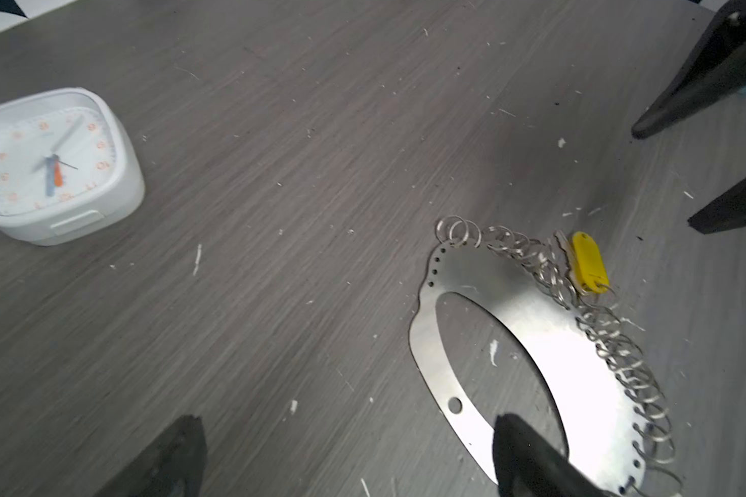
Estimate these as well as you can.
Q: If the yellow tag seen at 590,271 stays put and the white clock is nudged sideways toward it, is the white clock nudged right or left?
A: Right
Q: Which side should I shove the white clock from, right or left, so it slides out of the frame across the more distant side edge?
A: Left
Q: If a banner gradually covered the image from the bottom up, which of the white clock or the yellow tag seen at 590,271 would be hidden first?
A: The yellow tag
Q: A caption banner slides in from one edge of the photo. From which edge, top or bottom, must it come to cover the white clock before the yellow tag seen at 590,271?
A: Top
